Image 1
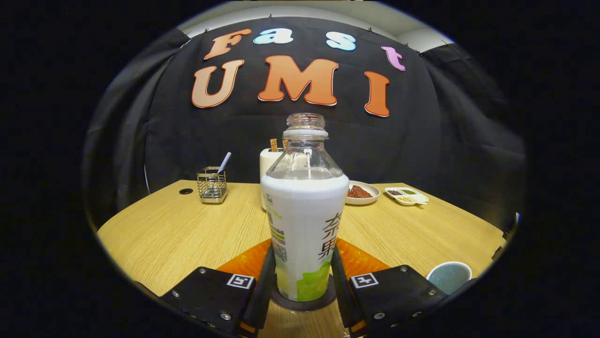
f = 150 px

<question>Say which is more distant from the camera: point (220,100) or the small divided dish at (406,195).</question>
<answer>Point (220,100)</answer>
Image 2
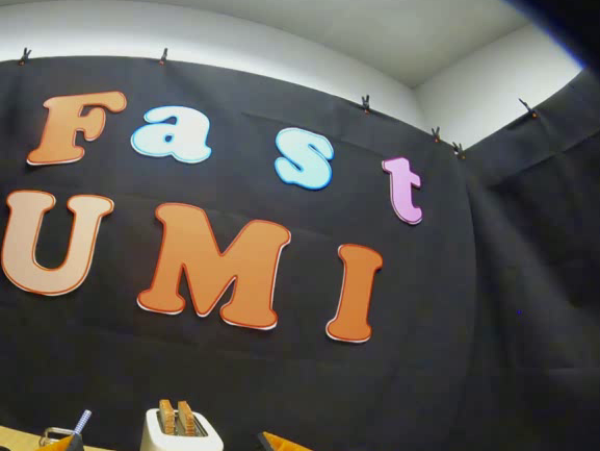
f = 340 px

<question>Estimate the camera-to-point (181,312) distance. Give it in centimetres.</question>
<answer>70.3 cm</answer>
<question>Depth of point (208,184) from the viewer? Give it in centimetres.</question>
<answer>86.4 cm</answer>
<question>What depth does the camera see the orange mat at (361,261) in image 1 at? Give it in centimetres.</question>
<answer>9.3 cm</answer>
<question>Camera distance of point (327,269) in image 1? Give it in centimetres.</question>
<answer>11.0 cm</answer>
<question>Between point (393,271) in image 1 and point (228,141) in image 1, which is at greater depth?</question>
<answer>Point (228,141) in image 1</answer>
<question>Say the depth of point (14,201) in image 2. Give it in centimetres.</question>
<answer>63.6 cm</answer>
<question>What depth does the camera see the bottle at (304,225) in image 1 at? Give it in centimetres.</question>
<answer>8.7 cm</answer>
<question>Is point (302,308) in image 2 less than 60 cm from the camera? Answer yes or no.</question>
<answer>No</answer>
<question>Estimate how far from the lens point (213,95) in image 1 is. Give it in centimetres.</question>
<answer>51.4 cm</answer>
